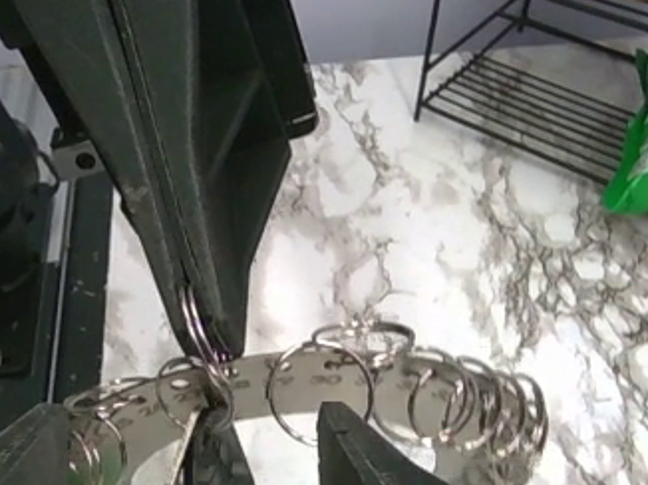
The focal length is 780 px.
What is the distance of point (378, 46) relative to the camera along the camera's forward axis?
0.82m

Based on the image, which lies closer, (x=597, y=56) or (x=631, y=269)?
(x=631, y=269)

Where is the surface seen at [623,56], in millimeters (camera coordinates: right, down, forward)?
(278, -172, 792)

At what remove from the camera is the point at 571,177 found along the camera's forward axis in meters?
0.68

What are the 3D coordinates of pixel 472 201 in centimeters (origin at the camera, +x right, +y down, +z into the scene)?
(11.7, -3.1, 65.4)

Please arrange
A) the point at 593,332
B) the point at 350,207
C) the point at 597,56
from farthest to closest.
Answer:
1. the point at 597,56
2. the point at 350,207
3. the point at 593,332

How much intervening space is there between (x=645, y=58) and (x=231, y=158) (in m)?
0.58

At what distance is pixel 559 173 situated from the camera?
680 millimetres

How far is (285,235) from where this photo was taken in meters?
0.62

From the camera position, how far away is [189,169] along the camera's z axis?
165 millimetres

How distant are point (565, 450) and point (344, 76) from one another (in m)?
0.42

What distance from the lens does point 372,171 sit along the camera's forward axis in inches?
26.72

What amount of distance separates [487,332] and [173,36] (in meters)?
0.43

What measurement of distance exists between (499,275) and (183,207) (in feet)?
1.52

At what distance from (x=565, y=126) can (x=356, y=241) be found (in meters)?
0.23

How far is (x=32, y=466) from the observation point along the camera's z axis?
0.361 ft

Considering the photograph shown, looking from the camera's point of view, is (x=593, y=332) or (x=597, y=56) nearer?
(x=593, y=332)

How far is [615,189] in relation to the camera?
597mm

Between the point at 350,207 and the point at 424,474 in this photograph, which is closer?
the point at 424,474

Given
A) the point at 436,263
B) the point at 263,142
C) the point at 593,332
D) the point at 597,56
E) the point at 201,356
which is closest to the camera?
the point at 201,356

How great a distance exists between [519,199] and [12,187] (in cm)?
39.3

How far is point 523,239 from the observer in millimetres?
626

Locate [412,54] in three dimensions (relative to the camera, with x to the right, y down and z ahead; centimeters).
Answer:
(8.6, -18.8, 82.6)
